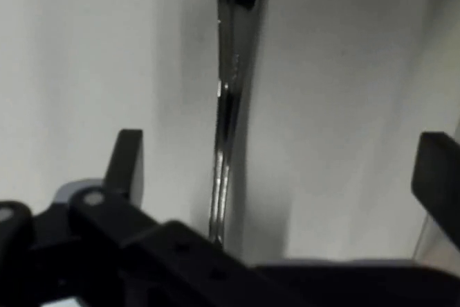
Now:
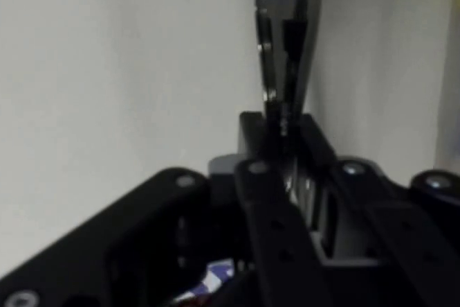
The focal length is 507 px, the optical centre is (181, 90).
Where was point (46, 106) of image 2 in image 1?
[19, 140]
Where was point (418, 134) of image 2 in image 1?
[406, 211]
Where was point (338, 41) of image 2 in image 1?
[349, 110]
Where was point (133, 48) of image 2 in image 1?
[130, 90]
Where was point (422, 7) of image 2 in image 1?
[439, 87]
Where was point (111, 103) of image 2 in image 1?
[94, 146]
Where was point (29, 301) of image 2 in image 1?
on the gripper
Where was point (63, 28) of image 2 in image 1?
[54, 58]
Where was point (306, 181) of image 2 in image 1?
on the gripper
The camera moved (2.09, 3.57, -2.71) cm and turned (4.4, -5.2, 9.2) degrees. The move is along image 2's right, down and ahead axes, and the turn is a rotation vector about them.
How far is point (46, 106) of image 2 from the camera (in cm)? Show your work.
Same point in image 1: (19, 140)
Lens distortion: small
Corrected for the turn = (19, 140) rotated by (-4.4, 5.2, -9.2) degrees = (80, 199)
Parallax in y = 199 - 106 = 93 px
Pixels from centre = 199 - 90 = 109 px
Depth = (focal length * move down - pixels from centre * move ahead) / parallax = (507 * 3.57 - 109 * (-2.71)) / 93 = (1809.99 - (-295.39)) / 93 = 2105.38 / 93 = 22.6 cm
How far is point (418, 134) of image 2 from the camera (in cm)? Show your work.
Same point in image 1: (406, 211)
Lens distortion: small
Corrected for the turn = (406, 211) rotated by (-4.4, 5.2, -9.2) degrees = (490, 215)
Parallax in y = 215 - 134 = 81 px
Pixels from centre = 215 - 90 = 125 px
Depth = (focal length * move down - pixels from centre * move ahead) / parallax = (507 * 3.57 - 125 * (-2.71)) / 81 = (1809.99 - (-338.75)) / 81 = 2148.74 / 81 = 26.5 cm
